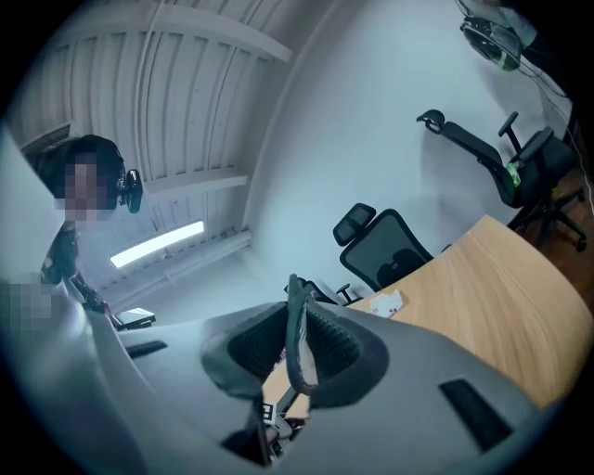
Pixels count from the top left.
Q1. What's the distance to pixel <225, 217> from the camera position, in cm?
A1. Roughly 270.3 centimetres

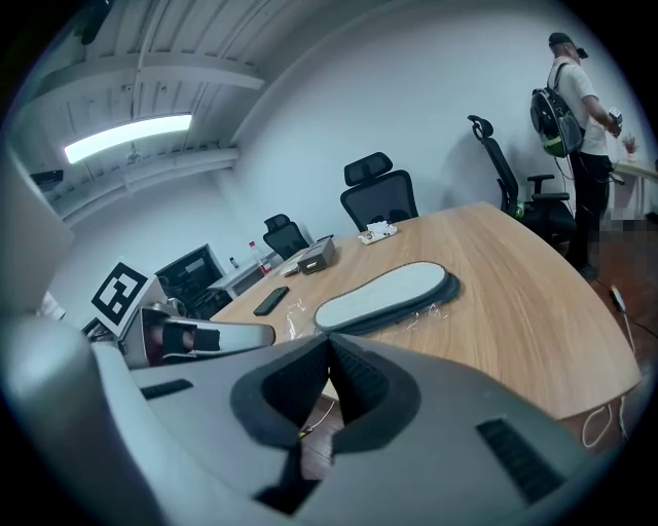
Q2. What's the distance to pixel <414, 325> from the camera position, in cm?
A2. Roughly 22.0 centimetres

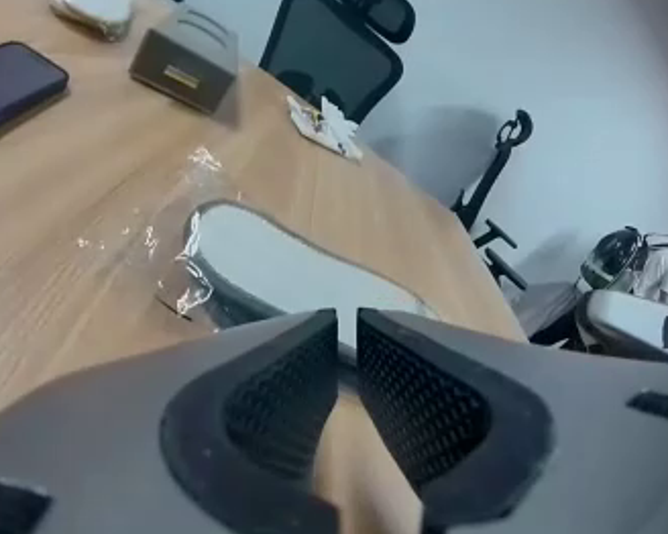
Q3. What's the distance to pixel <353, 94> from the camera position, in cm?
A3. Roughly 98.4 centimetres

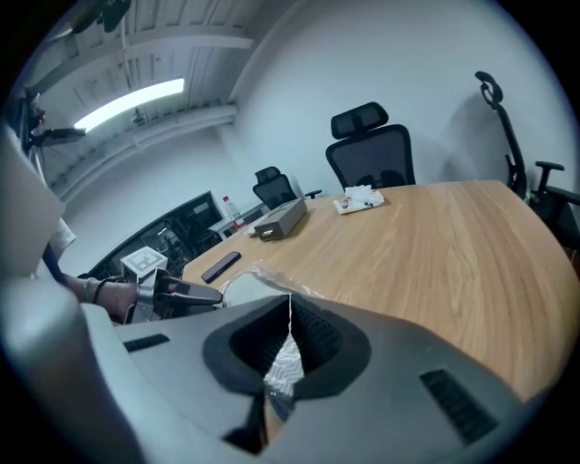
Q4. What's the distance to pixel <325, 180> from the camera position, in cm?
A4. Roughly 155.1 centimetres

